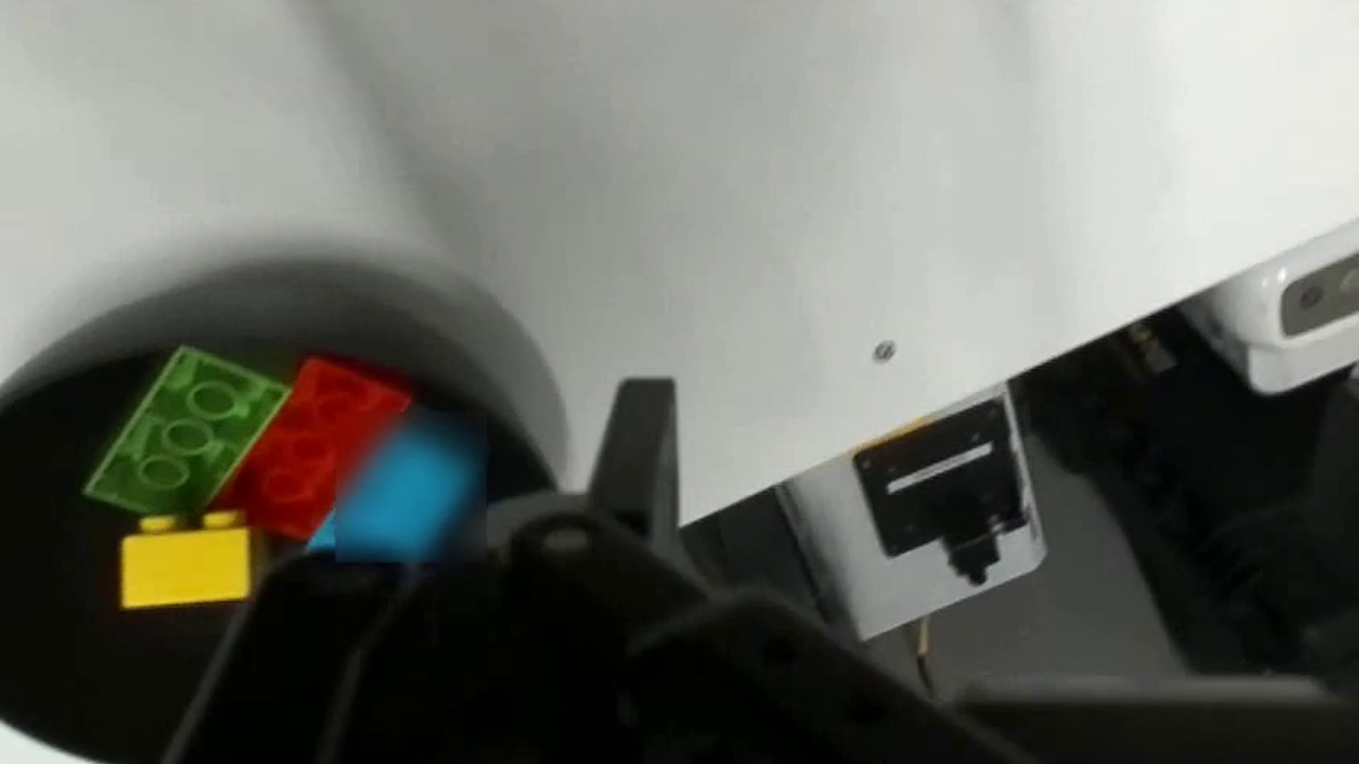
Q1. If someone accidentally deleted half the image and the yellow block near (x=181, y=564) vanished, which half went, left or right?
A1. left

Q2. Suppose the picture is drawn on a screen starting at its bottom row. Which shows up first, the yellow block near (x=181, y=564) or the green block near (x=210, y=403)?
A2. the yellow block

Q3. Laying a cloth over one half of the frame, right or left, which half leaves the red block near (x=345, y=406) uncovered?
A3. right

